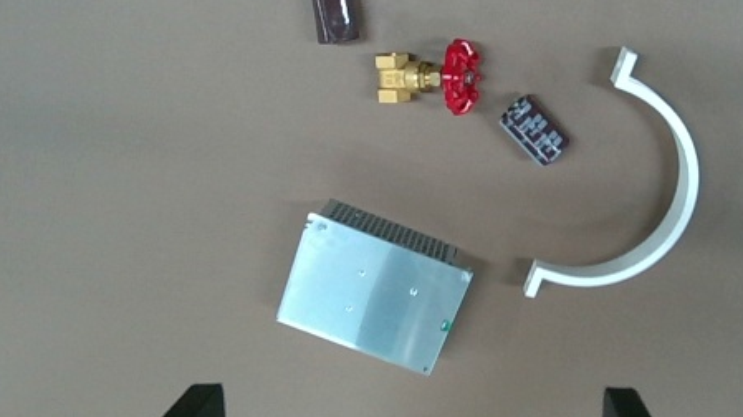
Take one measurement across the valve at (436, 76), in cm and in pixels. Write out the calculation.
True size ~ 7.2 cm
Endpoints: (379, 76), (480, 76)
Size in pixels = 480 - 379 = 101 px
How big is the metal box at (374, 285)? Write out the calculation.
True size ~ 13.0 cm
Endpoints: (295, 256), (455, 315)
Size in pixels = sqrt((455 - 295)**2 + (315 - 256)**2) = 171 px
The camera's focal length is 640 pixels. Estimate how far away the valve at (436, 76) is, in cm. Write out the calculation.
Distance from the camera = focal length * true size / size in pixels = 640 * 7.2 / 101 = 45.6 cm
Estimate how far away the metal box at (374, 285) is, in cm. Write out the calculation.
Distance from the camera = focal length * true size / size in pixels = 640 * 13.0 / 171 = 48.7 cm
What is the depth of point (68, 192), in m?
0.525
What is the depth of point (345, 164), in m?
0.501
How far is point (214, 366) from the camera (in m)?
0.566
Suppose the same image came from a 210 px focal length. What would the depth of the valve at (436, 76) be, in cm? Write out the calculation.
Distance from the camera = focal length * true size / size in pixels = 210 * 7.2 / 101 = 15.0 cm
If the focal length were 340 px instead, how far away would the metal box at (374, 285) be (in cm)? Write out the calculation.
Distance from the camera = focal length * true size / size in pixels = 340 * 13.0 / 171 = 25.8 cm
